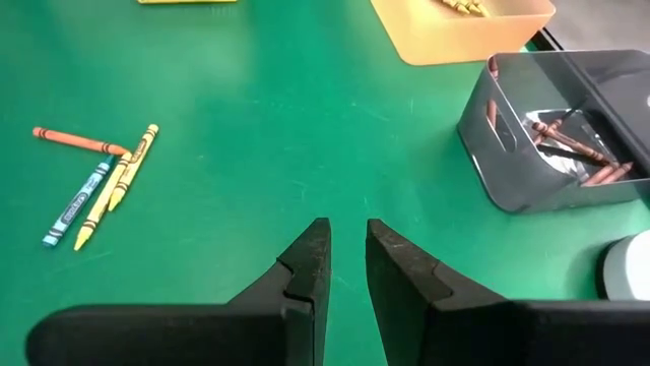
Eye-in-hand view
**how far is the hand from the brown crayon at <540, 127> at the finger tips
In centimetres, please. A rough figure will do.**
Roughly 34 cm.

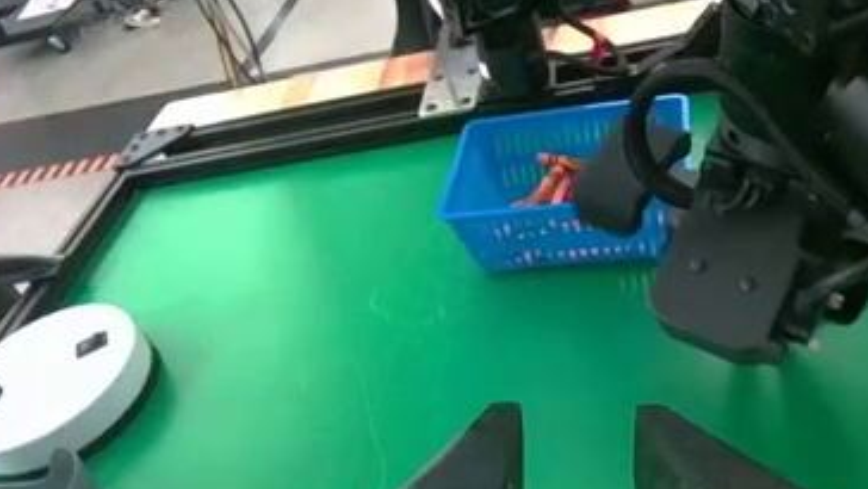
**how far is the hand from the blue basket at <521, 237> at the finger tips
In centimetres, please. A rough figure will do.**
Roughly 37 cm.

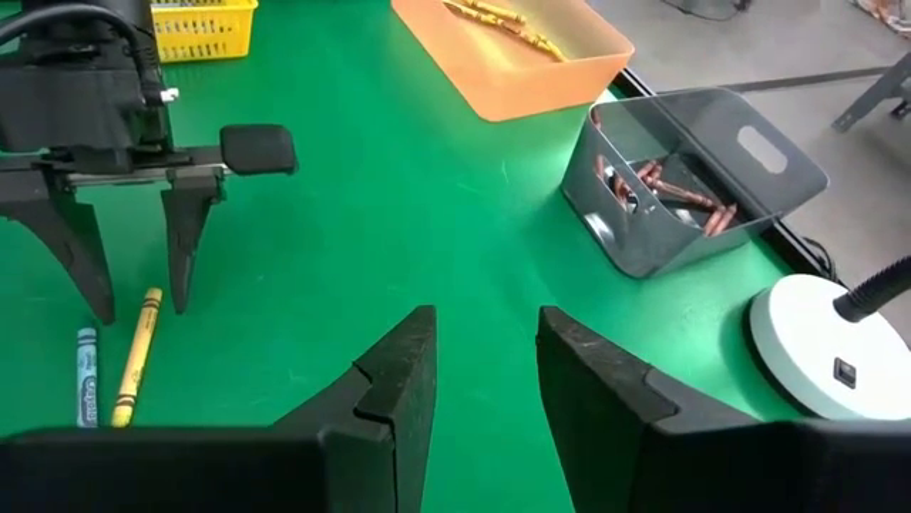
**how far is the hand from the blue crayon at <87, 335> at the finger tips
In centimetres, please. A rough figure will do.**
Roughly 28 cm.

